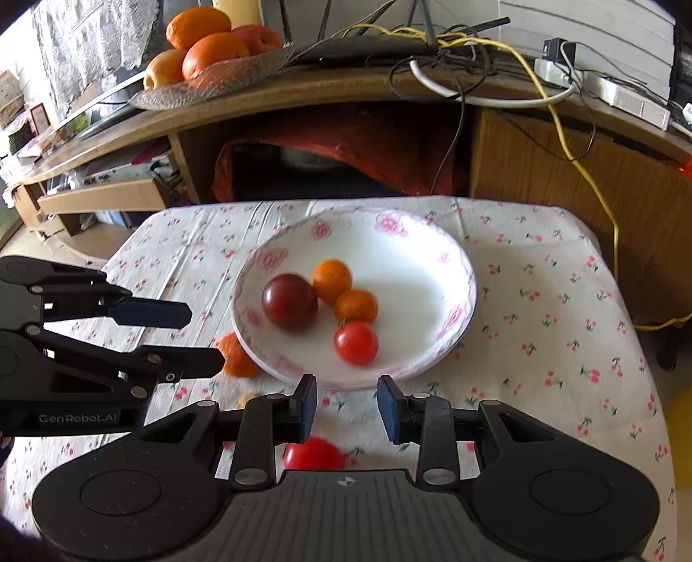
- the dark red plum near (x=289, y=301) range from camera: 21cm.
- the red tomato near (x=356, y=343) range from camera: 20cm.
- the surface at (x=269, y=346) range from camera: 21cm.
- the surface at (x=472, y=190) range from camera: 33cm.
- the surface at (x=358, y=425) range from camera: 19cm.
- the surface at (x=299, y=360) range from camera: 21cm.
